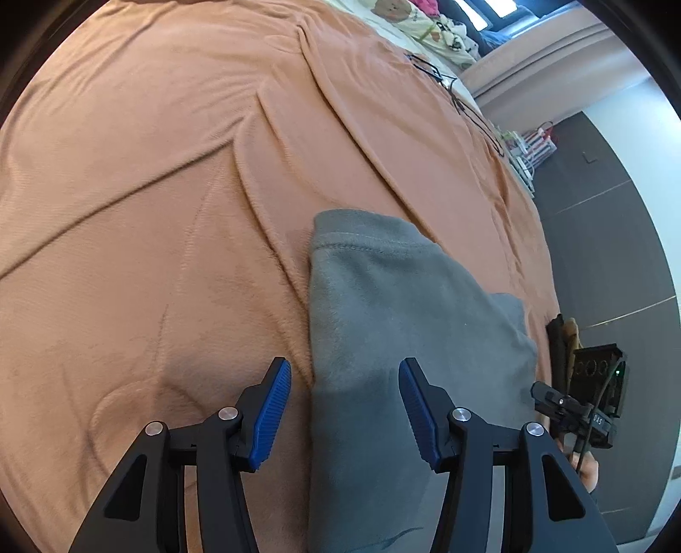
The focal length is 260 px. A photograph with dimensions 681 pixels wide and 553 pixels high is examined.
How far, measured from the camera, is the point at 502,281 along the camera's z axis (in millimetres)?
312

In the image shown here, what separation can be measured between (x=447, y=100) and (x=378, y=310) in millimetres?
541

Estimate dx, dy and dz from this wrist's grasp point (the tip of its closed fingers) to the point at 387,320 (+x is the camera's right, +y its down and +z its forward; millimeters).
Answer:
(24, -20, 6)

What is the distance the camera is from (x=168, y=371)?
9.0cm

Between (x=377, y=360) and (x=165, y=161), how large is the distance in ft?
0.539

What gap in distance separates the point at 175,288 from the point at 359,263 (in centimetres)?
9.2

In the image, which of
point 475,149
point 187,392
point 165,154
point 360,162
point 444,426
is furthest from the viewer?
point 475,149

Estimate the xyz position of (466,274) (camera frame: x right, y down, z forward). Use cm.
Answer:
(9.2, -1.4, 17.9)

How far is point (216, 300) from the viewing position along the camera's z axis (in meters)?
0.113

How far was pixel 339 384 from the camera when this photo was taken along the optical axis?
11.2 cm

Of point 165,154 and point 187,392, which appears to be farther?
point 165,154

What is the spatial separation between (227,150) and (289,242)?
7.8 cm

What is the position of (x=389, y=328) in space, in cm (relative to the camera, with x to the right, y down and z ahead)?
(2.4, 1.8, 13.5)

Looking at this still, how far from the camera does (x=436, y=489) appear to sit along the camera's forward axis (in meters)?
0.124

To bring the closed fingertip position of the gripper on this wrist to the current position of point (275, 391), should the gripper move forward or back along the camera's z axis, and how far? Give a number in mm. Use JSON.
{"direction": "back", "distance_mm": 40}

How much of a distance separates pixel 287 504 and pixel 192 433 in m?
0.071

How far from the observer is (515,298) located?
25.3 cm

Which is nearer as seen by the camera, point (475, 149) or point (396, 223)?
point (396, 223)

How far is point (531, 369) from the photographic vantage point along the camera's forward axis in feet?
0.747

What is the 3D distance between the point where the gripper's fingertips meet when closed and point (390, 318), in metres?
0.034

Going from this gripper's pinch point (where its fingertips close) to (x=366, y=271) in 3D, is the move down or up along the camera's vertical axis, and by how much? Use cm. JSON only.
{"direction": "up", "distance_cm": 4.6}

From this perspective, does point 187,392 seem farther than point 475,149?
No

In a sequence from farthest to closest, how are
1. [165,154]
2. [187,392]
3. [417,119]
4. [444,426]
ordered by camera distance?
[417,119]
[165,154]
[187,392]
[444,426]

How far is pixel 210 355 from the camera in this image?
0.340ft

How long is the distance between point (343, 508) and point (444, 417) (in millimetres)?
71

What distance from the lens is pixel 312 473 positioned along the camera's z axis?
4.08 inches

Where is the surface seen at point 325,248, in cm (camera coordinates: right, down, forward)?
(-0.9, -2.3, 13.1)
